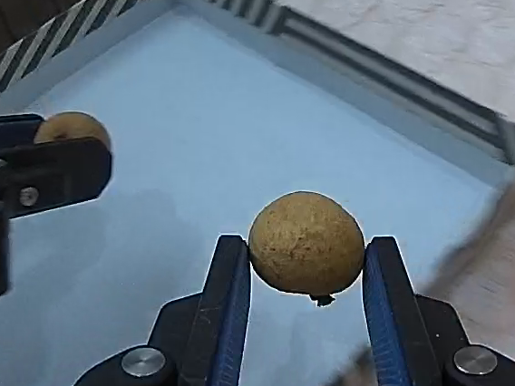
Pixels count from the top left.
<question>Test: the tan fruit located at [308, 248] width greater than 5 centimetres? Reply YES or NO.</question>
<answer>NO</answer>
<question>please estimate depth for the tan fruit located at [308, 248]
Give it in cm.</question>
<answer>11.0 centimetres</answer>
